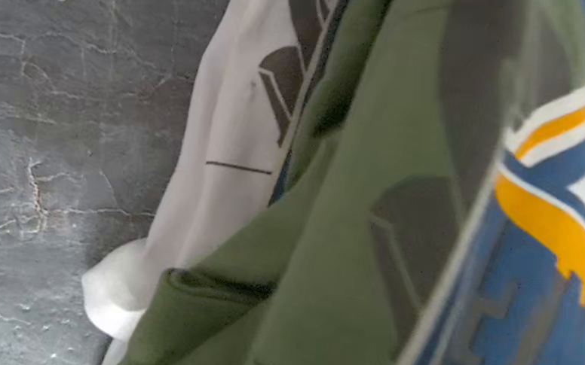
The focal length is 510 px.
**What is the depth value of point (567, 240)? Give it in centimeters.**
11.0 centimeters

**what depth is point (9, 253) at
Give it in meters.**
0.152 meters

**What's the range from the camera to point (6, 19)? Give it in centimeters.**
14.4 centimeters

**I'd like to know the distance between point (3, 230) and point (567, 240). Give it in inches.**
6.0 inches

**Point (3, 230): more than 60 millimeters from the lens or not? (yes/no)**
yes

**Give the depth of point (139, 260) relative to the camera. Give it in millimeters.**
156 millimeters

